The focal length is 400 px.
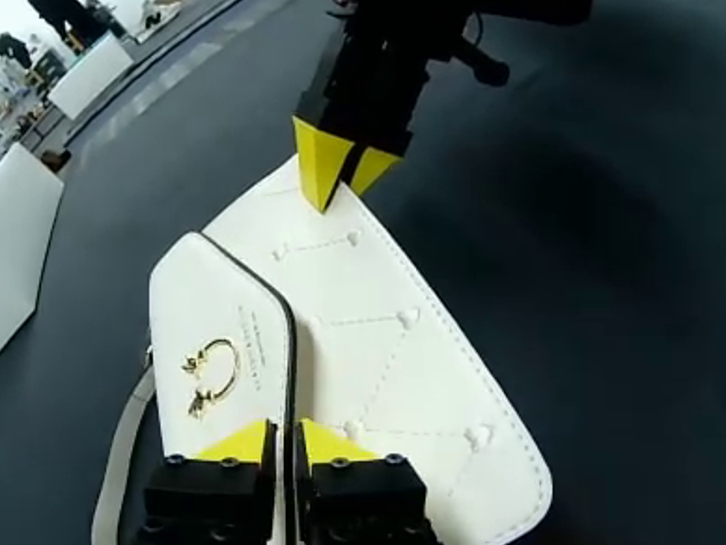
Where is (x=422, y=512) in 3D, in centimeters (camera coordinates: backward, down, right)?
(-7.5, 5.2, 1.6)

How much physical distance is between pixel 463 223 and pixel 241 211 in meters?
0.12

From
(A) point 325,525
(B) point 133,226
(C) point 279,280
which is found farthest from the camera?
(B) point 133,226

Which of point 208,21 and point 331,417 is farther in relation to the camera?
point 208,21

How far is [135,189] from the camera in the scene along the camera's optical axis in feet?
1.39

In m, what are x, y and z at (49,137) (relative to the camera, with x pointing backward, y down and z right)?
(-3.480, -1.738, -3.701)

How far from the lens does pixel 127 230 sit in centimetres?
37.2

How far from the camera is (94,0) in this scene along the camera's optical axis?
9.359ft

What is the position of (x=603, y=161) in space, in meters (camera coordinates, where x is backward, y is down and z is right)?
(-0.203, -0.067, 0.151)

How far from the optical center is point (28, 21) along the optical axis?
269.9 centimetres

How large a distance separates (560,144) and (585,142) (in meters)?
0.02

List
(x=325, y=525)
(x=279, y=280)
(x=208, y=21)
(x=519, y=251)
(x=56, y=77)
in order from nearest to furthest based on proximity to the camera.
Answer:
(x=325, y=525) → (x=279, y=280) → (x=519, y=251) → (x=208, y=21) → (x=56, y=77)

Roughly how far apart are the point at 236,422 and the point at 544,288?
0.496ft

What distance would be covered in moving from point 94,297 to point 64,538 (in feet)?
0.78

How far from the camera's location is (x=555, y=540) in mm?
117

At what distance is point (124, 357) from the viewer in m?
0.26

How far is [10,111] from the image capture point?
123.32 inches

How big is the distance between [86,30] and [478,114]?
15.191 ft

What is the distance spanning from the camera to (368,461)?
8.8 centimetres

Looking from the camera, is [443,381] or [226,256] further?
[226,256]

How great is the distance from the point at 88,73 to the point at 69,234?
1.07 m

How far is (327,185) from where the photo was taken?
181 mm

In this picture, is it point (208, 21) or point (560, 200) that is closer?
point (560, 200)
